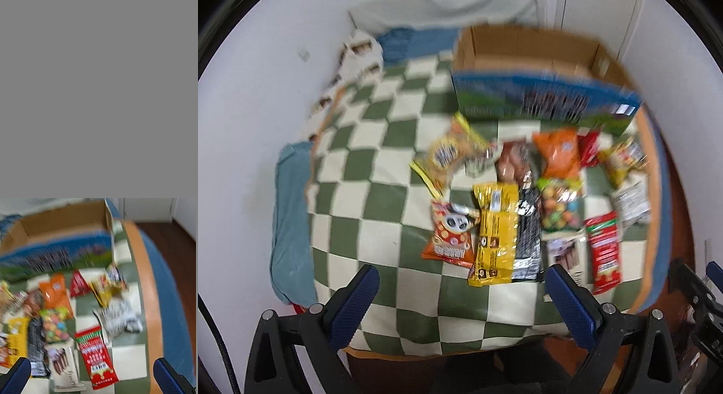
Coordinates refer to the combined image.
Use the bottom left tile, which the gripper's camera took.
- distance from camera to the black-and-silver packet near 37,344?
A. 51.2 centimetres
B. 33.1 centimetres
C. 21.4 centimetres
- B. 33.1 centimetres
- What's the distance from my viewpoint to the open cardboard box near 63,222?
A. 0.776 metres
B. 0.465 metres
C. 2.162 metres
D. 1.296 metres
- B. 0.465 metres
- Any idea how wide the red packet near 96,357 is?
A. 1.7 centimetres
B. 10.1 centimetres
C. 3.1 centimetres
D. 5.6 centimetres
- D. 5.6 centimetres
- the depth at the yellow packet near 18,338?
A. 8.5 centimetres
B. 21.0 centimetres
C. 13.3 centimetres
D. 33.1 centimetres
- D. 33.1 centimetres
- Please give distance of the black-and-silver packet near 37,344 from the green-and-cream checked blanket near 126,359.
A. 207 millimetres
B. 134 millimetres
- A. 207 millimetres
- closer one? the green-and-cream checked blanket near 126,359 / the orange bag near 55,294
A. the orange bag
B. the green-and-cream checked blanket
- B. the green-and-cream checked blanket
